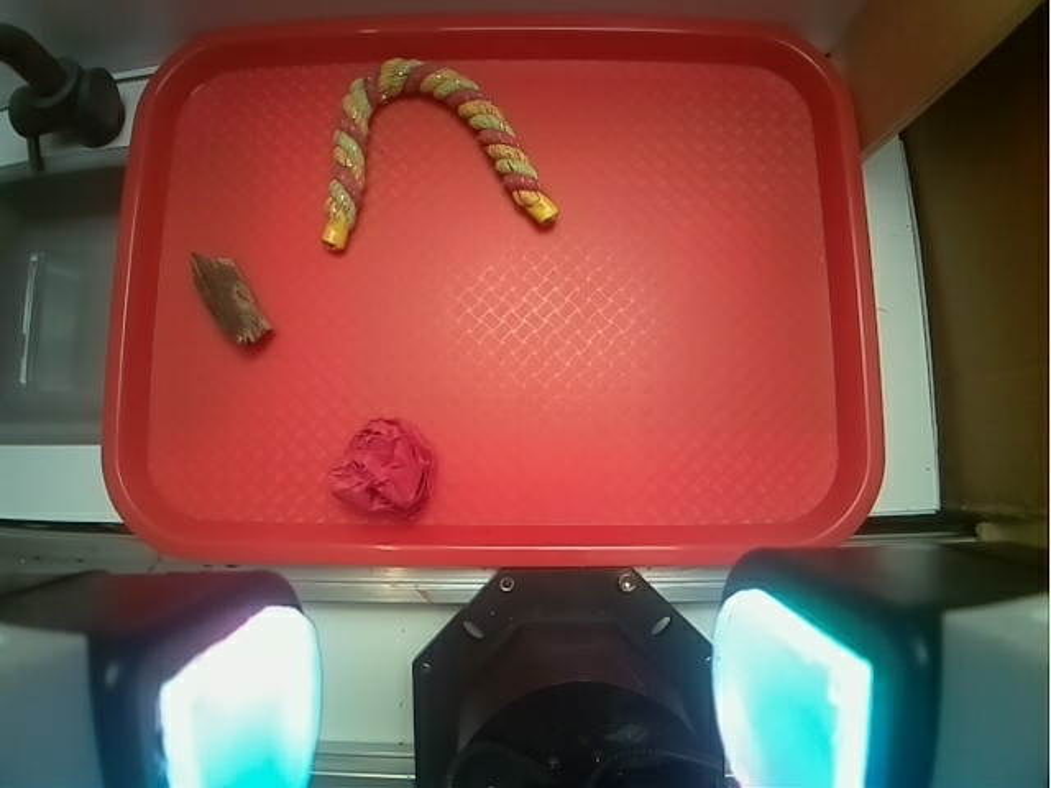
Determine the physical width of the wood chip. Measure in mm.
25 mm.
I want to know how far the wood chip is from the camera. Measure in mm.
286 mm.
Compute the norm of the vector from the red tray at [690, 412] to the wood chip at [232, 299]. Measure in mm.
254 mm.
